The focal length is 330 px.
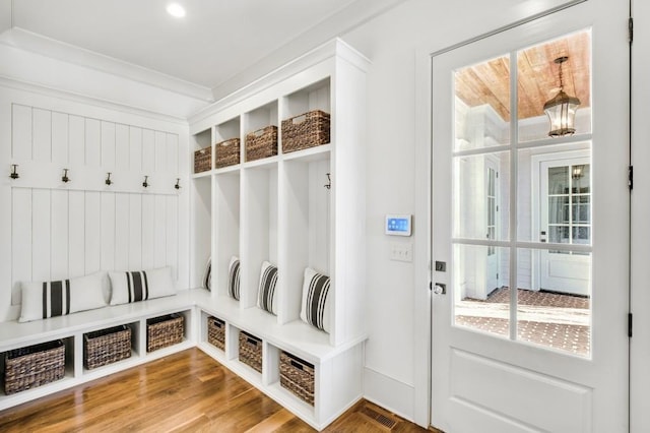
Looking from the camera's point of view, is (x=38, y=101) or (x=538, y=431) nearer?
(x=538, y=431)

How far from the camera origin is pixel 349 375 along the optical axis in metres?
2.16

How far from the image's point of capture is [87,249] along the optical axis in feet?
9.62

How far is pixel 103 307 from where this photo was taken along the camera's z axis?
2.83 meters

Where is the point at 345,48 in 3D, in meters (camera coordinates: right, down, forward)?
(0.13, -1.06, 2.06)

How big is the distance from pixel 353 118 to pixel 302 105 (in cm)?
61

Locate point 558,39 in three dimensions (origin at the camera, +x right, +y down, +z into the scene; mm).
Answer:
(1080, -821, 1519)

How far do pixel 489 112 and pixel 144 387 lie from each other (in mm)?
2936

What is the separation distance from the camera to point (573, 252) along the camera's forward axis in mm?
1495

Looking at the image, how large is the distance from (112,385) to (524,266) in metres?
2.88

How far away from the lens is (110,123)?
306cm

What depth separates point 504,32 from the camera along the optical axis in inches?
65.6

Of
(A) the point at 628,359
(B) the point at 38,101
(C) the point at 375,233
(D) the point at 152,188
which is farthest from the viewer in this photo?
(D) the point at 152,188

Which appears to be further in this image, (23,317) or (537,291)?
(23,317)

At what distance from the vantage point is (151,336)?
2859mm

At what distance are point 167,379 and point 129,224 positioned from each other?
59.5 inches

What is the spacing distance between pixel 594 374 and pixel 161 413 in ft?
7.86

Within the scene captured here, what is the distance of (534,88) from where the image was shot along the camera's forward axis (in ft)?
5.23

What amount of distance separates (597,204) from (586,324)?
538mm

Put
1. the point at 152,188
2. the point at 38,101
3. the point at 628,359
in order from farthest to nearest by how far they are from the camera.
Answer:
the point at 152,188
the point at 38,101
the point at 628,359

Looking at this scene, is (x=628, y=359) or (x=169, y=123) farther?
(x=169, y=123)

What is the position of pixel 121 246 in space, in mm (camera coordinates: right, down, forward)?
(-1940, 285, 3121)

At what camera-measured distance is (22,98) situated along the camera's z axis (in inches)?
103
